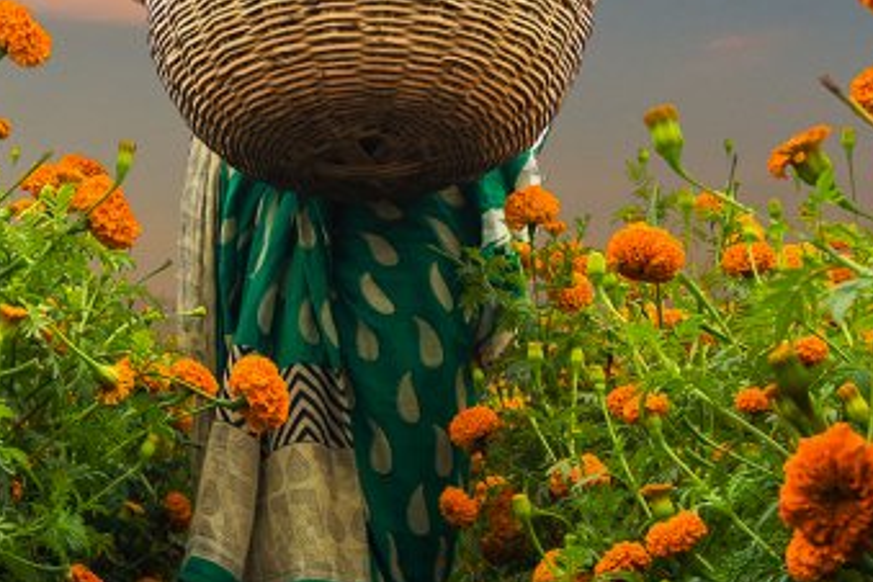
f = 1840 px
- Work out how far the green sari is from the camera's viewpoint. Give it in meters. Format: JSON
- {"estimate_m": 2.55}
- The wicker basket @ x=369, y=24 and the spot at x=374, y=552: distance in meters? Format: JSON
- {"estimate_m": 0.79}
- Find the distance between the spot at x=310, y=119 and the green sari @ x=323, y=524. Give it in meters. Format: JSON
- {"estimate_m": 0.57}
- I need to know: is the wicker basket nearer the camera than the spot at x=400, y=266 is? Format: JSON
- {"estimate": true}
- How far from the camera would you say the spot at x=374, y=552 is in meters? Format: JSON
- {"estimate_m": 2.62}
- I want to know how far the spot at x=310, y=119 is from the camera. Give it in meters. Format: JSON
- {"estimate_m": 2.45}
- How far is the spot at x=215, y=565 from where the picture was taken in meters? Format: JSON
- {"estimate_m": 2.50}
